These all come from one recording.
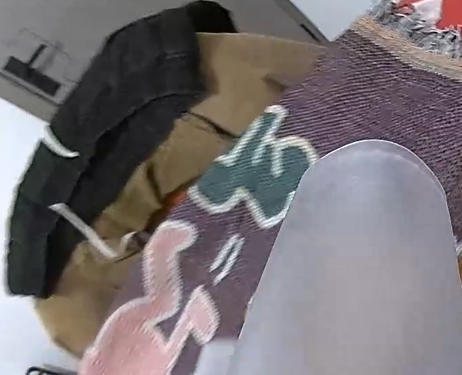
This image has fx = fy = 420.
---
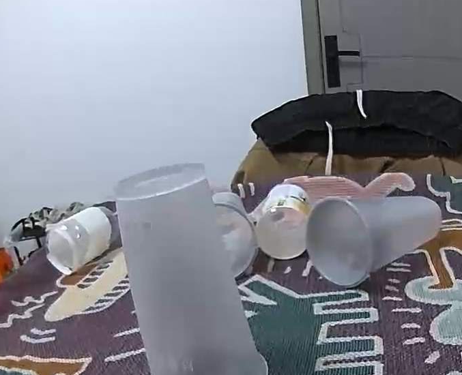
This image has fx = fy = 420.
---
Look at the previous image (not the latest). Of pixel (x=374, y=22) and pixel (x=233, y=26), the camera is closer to pixel (x=374, y=22).
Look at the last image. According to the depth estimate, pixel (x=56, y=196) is 222 cm from the camera.
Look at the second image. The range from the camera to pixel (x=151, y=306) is 24 cm.
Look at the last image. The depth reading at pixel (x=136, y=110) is 200 cm.
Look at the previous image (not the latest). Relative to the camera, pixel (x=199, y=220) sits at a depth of 36 cm.
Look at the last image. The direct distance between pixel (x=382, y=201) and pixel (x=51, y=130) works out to 210 cm.
